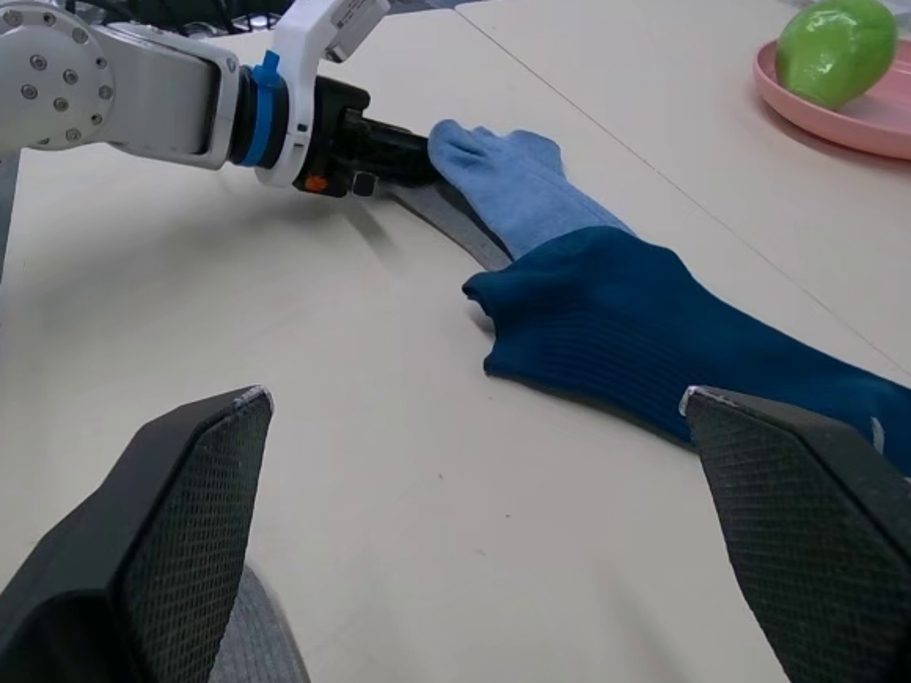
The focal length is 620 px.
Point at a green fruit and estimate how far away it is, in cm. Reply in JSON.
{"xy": [836, 47], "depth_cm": 41.6}
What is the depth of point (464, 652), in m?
0.186
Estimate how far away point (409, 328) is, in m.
0.287
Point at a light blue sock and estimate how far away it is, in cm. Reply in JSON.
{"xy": [512, 179], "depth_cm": 34.2}
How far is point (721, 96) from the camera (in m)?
0.465
